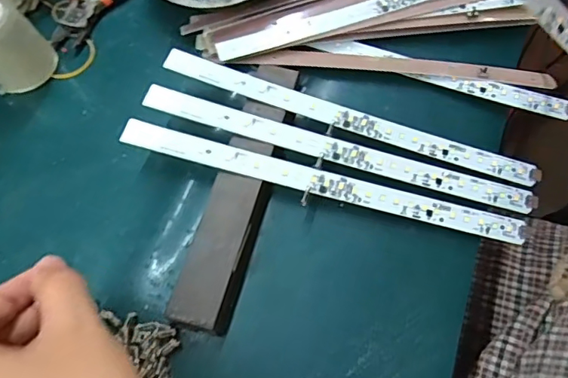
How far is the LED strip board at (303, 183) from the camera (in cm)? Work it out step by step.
Opposite edges: (124, 131), (525, 235)
Physical size ≈ 28.7 cm
Size in pixels = √((525 - 124)² + (235 - 131)²) = 414 px
Focal length ≈ 500 px
Distance = focal length · physical size / size in pixels = 500 · 28.7 / 414 = 34.7 cm
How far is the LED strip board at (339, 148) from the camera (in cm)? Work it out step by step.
Opposite edges: (145, 96), (534, 207)
Physical size ≈ 29.1 cm
Size in pixels = √((534 - 145)² + (207 - 96)²) = 405 px
Distance = focal length · physical size / size in pixels = 500 · 29.1 / 405 = 35.9 cm
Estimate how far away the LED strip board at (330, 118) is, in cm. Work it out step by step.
Opposite edges: (166, 59), (539, 180)
Physical size ≈ 29.2 cm
Size in pixels = √((539 - 166)² + (180 - 59)²) = 392 px
Distance = focal length · physical size / size in pixels = 500 · 29.2 / 392 = 37.2 cm
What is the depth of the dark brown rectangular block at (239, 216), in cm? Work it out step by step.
Opposite edges: (281, 69), (193, 329)
Physical size ≈ 19.2 cm
Size in pixels = √((281 - 193)² + (329 - 69)²) = 274 px
Distance = focal length · physical size / size in pixels = 500 · 19.2 / 274 = 35.0 cm
